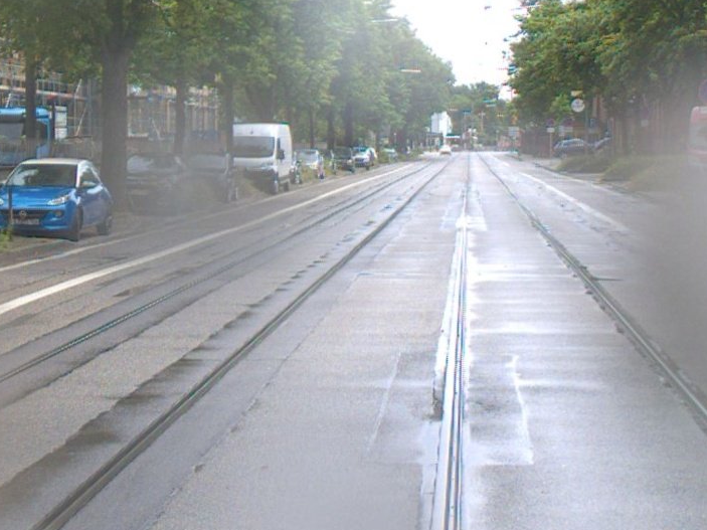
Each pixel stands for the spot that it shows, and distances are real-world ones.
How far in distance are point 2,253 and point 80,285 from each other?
6.27m

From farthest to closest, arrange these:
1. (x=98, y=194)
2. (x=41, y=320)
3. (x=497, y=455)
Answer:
(x=98, y=194) → (x=41, y=320) → (x=497, y=455)

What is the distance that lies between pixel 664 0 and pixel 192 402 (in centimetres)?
6226

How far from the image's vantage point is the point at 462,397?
10375 millimetres

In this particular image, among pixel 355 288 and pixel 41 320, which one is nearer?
pixel 41 320

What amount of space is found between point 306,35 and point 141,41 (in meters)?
23.8

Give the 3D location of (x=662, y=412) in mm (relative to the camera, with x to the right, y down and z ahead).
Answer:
(1742, 794, 9570)

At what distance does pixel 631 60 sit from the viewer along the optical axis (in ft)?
223

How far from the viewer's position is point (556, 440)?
8.62 meters

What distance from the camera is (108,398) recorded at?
9988 millimetres

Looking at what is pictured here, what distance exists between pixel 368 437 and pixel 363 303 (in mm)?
7396

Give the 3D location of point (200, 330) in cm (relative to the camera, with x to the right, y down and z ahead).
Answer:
(-131, 53, 1389)

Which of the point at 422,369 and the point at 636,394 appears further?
the point at 422,369

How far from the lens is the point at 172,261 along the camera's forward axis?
74.4 ft

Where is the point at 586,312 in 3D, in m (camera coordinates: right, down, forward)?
(2.13, 0.40, 15.35)

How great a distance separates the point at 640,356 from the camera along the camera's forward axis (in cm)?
1179

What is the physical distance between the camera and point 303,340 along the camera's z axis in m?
13.1

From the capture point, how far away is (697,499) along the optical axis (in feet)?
24.0

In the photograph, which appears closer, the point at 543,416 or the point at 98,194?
the point at 543,416

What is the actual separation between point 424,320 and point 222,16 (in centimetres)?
3178

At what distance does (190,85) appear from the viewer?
46.6 metres

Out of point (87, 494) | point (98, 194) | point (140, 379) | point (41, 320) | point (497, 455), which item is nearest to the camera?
point (87, 494)

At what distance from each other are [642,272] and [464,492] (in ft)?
43.1
